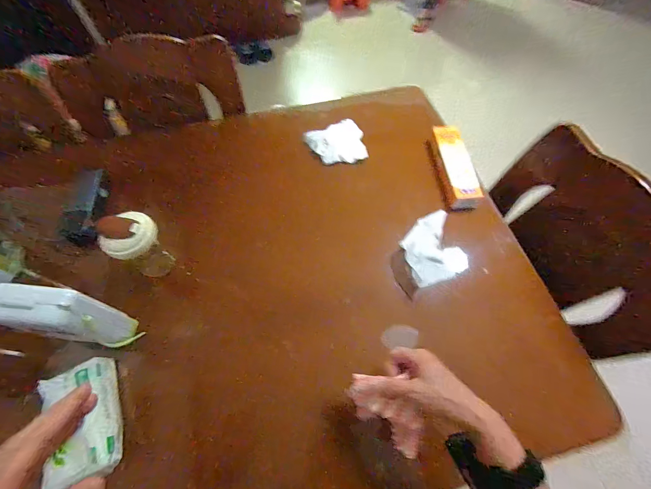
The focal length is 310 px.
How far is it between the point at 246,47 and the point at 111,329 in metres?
2.25

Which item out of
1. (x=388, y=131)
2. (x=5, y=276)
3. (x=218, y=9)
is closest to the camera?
(x=5, y=276)

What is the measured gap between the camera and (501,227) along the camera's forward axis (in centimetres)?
61.6

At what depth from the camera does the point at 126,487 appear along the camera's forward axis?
18.48 inches

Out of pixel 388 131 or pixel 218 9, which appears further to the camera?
pixel 218 9

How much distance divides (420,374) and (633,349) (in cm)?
38.8

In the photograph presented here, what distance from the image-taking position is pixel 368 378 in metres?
0.41

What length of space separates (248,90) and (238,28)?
388 mm

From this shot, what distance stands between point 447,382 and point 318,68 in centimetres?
268.2

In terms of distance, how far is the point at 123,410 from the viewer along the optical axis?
0.49 m

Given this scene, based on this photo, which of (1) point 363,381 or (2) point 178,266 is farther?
(2) point 178,266

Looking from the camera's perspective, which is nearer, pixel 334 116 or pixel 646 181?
pixel 646 181

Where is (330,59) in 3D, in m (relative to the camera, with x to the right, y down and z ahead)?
(0.045, -1.512, 2.505)

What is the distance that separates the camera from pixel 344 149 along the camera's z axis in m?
0.69

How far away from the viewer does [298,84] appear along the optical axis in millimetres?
2512

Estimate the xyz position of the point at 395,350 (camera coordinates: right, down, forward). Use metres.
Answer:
(0.091, 0.137, 0.398)

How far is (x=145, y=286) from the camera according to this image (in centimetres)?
57.3

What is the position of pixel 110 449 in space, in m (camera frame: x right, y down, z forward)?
(-0.294, 0.280, 0.419)

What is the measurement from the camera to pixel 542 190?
591mm

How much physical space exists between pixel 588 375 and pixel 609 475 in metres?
0.14

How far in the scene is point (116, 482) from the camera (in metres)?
0.46

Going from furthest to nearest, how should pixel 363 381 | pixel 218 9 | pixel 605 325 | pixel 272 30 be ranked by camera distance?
pixel 272 30 > pixel 218 9 > pixel 605 325 > pixel 363 381

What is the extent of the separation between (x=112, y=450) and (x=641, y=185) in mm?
848
